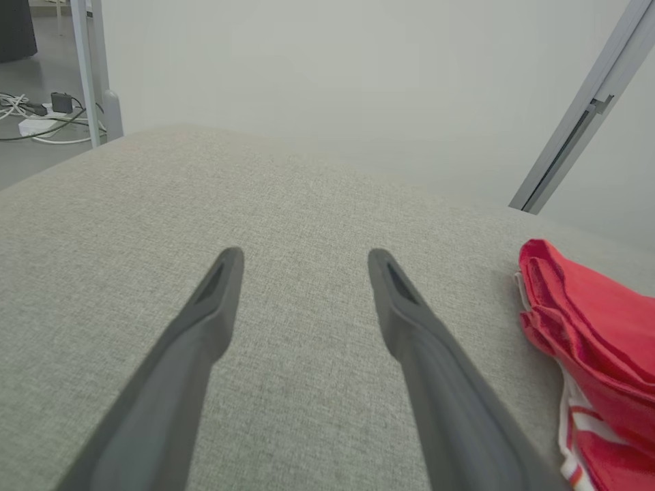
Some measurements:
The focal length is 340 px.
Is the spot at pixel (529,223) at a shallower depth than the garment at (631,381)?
No
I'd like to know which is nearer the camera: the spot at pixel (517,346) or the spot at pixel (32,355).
The spot at pixel (32,355)
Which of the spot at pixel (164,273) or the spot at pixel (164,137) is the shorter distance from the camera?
The spot at pixel (164,273)
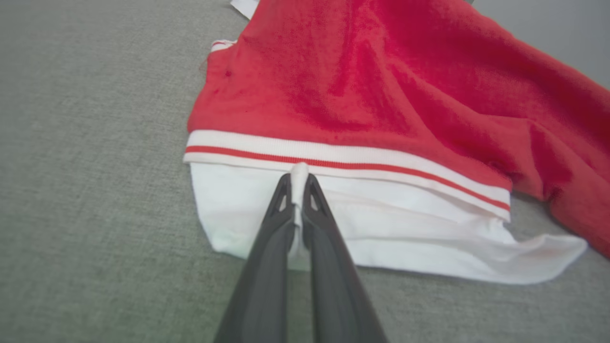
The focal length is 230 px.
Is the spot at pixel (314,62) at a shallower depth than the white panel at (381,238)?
No
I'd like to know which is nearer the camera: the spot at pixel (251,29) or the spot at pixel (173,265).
The spot at pixel (173,265)
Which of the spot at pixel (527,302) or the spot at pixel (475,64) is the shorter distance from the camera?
The spot at pixel (527,302)
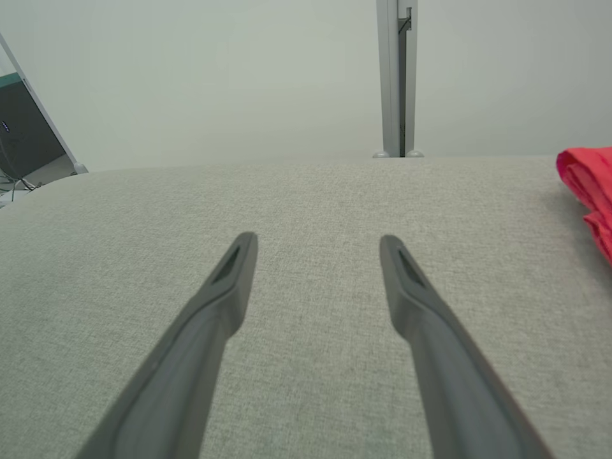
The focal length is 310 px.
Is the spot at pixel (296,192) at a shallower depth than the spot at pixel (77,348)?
No
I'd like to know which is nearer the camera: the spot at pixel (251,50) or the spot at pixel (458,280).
The spot at pixel (458,280)
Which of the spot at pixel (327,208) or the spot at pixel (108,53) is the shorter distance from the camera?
The spot at pixel (327,208)
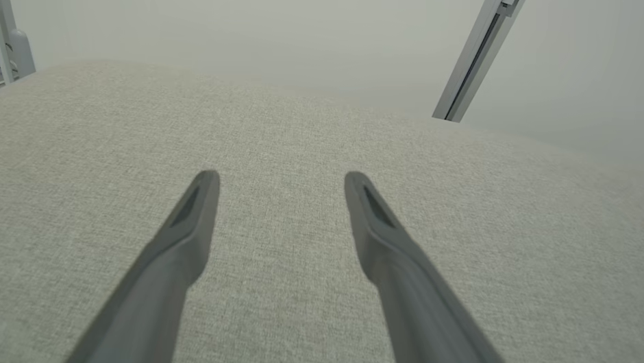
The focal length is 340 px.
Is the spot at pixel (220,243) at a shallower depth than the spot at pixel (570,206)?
Yes
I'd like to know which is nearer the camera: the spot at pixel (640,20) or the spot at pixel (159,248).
The spot at pixel (159,248)
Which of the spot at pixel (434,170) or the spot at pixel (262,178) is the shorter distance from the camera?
The spot at pixel (262,178)
